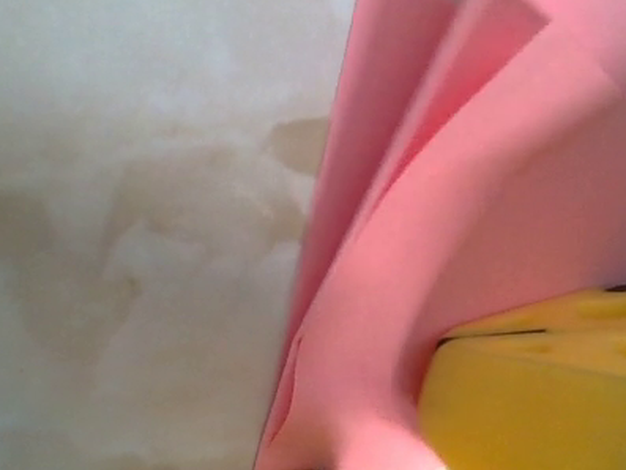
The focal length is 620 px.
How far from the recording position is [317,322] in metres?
0.085

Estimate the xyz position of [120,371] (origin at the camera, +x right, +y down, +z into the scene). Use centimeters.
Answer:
(-2.3, 1.6, 7.2)

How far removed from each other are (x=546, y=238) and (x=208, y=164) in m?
0.062

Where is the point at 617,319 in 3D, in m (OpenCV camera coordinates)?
(0.047, 0.013, 0.094)

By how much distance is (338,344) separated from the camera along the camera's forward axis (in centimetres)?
8.7

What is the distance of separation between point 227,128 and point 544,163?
0.183 ft

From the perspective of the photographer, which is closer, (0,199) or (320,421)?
(0,199)

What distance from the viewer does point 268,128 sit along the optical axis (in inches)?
2.99

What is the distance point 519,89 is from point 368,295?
0.040 meters

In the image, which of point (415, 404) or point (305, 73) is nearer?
point (305, 73)

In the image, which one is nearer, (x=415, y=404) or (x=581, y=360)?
(x=581, y=360)

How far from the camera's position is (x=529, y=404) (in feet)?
0.251

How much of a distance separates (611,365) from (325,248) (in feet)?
0.126

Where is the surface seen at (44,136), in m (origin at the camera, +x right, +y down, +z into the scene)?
(-0.027, -0.010, 0.063)

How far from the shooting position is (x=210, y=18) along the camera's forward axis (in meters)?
0.070

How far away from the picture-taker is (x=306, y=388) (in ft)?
0.284

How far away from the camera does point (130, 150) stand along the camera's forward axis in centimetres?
6.8

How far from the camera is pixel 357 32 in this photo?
0.079 metres

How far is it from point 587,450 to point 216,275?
4.8cm

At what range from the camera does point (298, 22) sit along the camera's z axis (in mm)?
75

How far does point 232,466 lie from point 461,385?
34mm
